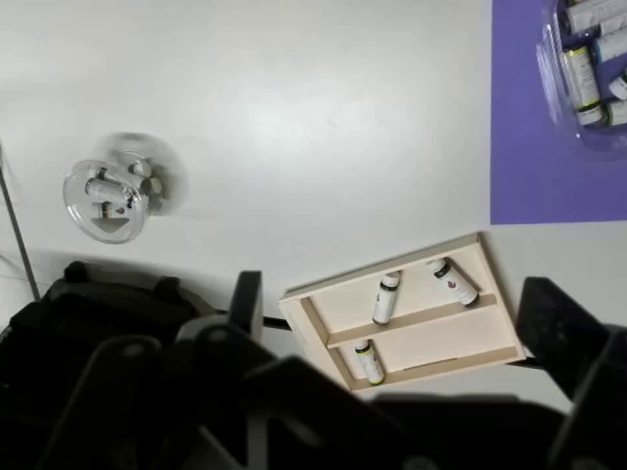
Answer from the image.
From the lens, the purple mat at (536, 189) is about 55 cm away.
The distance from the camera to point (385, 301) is 64 cm.
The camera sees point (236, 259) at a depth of 70 cm.
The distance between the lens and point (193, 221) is 69 cm.
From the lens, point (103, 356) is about 10 cm away.
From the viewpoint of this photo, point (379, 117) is 56 cm away.
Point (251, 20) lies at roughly 54 cm from the camera.
